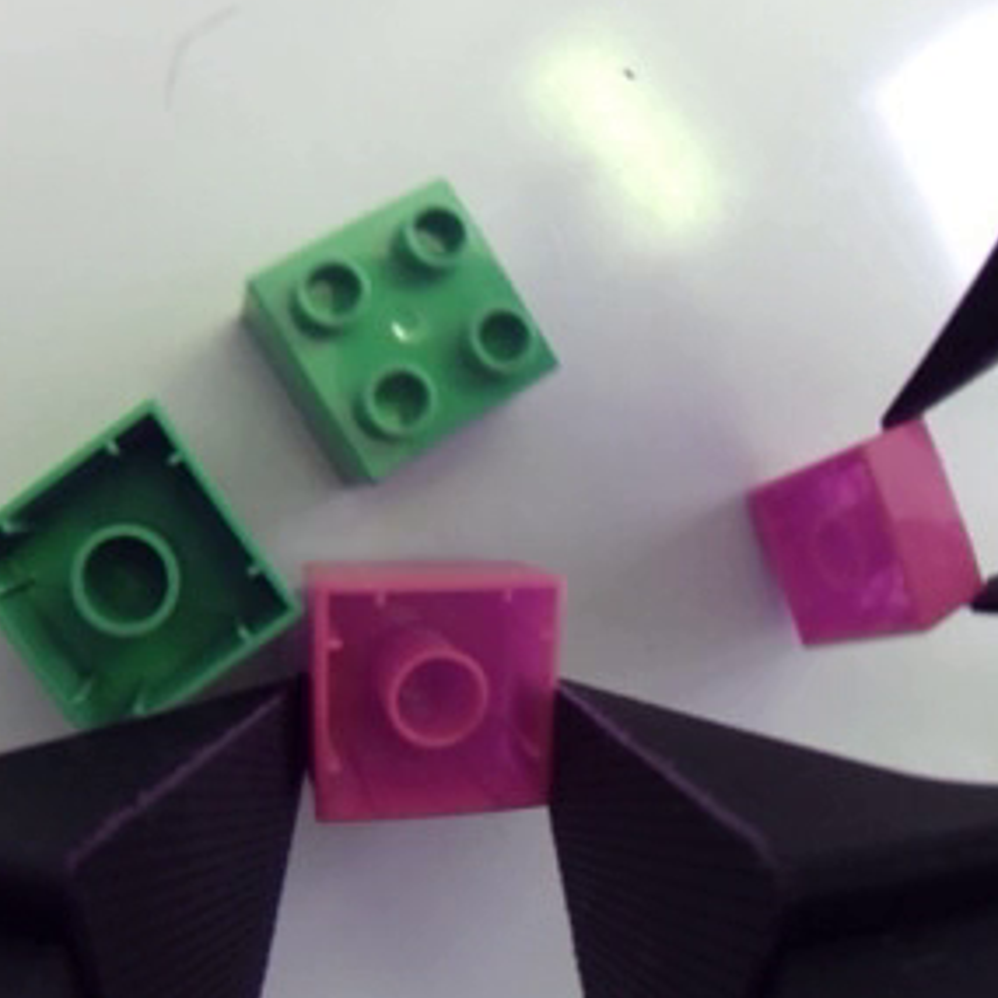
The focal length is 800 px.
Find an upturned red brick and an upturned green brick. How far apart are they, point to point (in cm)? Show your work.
Upturned red brick: at (435, 660), depth ≈ 9.3 cm
Upturned green brick: at (127, 572), depth ≈ 9.1 cm
Difference across the image ≈ 3.8 cm
Depth difference = 9.3 - 9.1 = 0.2 cm
Total distance = √(difference across the image² + depth difference²) = √(3.8² + 0.2²) = 3.8 cm
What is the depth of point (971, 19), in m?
0.17
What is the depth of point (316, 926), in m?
0.11
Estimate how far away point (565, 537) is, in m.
0.13
